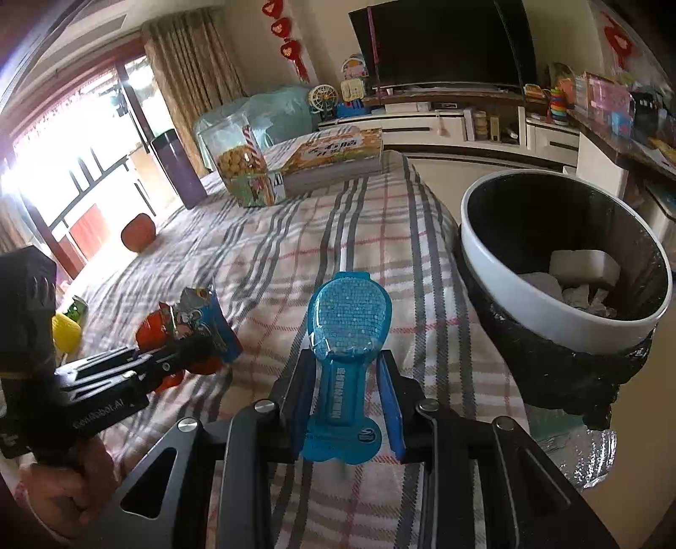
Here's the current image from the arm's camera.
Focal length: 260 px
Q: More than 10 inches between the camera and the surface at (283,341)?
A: No
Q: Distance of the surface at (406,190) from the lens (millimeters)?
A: About 251 millimeters
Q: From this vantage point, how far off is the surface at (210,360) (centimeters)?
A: About 15.3 centimeters
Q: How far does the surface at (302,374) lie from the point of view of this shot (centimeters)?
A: About 9.6 centimeters
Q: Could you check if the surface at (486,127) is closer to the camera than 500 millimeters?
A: No
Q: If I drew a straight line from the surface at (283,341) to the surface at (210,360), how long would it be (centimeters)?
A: About 5.3 centimeters
